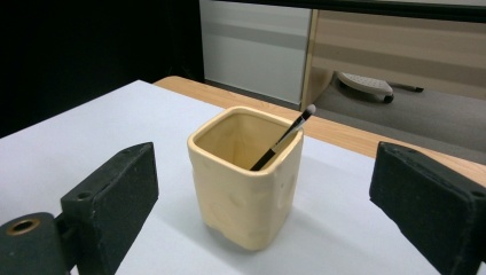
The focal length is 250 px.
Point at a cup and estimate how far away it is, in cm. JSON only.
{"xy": [245, 197], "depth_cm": 18.7}
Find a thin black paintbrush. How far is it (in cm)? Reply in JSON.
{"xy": [310, 111], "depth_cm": 20.6}
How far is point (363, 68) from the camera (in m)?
1.278
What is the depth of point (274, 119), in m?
0.233
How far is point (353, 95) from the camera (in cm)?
180.1
